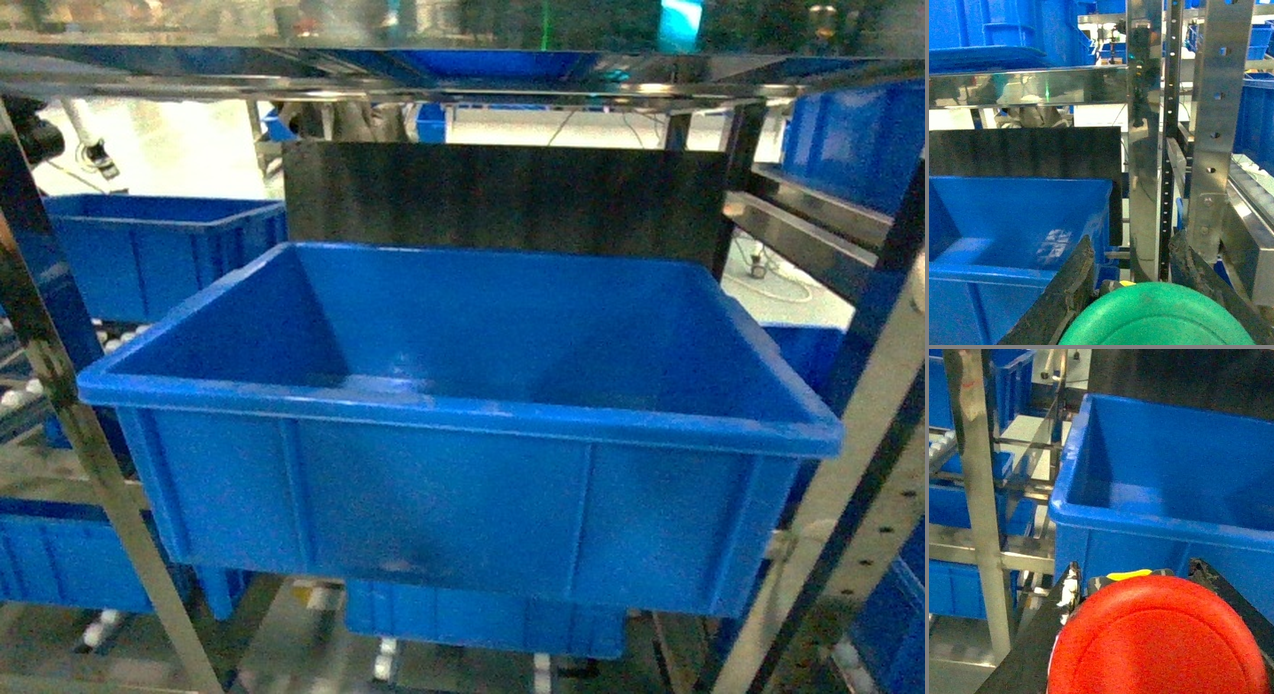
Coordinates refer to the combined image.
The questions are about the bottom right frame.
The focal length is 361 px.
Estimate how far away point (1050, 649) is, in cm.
6.1
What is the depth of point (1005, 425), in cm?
87.2
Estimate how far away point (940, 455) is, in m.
0.768
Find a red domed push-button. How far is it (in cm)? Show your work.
Pixel: (1159, 644)
Opposite edges: (1057, 635), (1252, 635)
Span in pixels = 1252 - 1057 = 195 px
Real span ≈ 3.4 cm
Distance = focal length * real span / span in pixels = 361 * 3.4 / 195 = 6.3 cm
